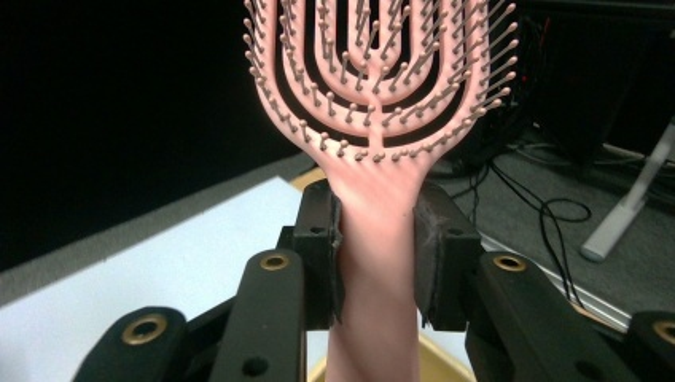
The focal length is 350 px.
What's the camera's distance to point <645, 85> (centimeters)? 134 centimeters.
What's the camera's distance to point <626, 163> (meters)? 1.51 meters.
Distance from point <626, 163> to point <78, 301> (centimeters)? 194 centimeters.
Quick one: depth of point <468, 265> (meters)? 0.07 meters.
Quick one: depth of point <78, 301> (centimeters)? 36 centimeters.
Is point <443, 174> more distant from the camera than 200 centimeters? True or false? False.
